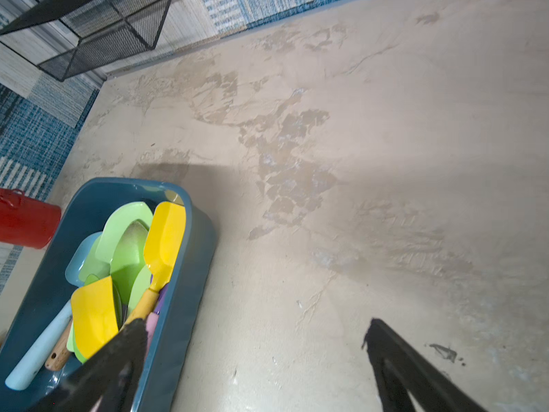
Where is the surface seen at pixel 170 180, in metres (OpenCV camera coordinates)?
(-0.170, -0.038, 0.361)

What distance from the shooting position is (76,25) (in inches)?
19.74

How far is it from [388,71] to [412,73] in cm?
2.5

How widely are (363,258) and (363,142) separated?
117mm

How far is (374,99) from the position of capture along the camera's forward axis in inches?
10.70

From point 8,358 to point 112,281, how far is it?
0.162m

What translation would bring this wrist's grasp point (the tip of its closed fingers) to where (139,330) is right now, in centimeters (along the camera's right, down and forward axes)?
(-4.6, -0.5, -0.9)

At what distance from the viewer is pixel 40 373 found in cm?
30.1

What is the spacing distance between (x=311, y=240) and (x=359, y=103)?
0.526 feet

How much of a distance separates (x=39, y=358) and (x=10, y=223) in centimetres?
25.5

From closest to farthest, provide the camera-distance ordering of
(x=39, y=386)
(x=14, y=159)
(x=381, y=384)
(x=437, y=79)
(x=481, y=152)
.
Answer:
(x=381, y=384) < (x=481, y=152) < (x=437, y=79) < (x=39, y=386) < (x=14, y=159)

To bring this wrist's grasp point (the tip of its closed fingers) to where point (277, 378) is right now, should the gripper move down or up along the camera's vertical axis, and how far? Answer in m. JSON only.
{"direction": "down", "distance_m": 0.097}

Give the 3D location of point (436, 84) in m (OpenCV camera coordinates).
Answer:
(0.166, -0.116, 0.250)

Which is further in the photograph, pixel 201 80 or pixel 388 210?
pixel 201 80

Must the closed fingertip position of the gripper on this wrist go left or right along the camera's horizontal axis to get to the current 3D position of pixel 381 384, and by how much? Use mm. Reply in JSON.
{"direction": "right", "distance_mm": 46}

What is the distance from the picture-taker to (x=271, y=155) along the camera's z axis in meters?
0.300

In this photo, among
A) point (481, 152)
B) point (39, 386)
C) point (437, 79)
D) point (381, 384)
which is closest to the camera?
point (381, 384)

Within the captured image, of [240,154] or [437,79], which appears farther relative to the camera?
[240,154]

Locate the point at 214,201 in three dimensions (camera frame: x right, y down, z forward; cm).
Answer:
(-8.2, -0.6, 31.0)

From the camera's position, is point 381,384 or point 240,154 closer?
point 381,384

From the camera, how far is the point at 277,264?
9.79 inches

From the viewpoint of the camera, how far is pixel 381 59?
0.940 feet

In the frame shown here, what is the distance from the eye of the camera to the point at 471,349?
177 millimetres

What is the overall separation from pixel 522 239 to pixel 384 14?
0.284m

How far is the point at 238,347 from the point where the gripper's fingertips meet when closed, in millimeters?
166

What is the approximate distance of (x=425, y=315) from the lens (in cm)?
19.2

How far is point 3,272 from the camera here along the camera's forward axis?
504mm
